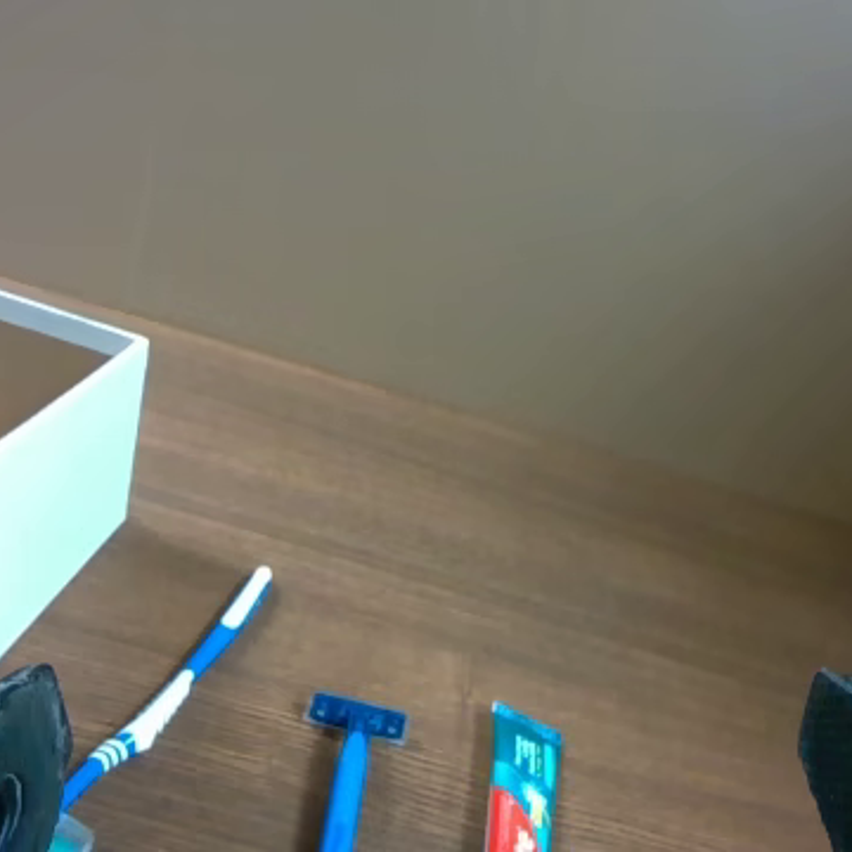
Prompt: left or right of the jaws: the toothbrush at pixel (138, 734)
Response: left

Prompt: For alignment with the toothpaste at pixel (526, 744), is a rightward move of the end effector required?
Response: yes

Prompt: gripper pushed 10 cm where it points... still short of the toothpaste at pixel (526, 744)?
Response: yes

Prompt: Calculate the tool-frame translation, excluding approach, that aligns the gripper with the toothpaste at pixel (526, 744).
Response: right: 3.0 cm, down: 18.8 cm

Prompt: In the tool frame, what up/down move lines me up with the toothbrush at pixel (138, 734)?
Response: down: 14.5 cm

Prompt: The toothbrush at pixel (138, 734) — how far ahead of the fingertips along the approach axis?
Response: 13.1 cm

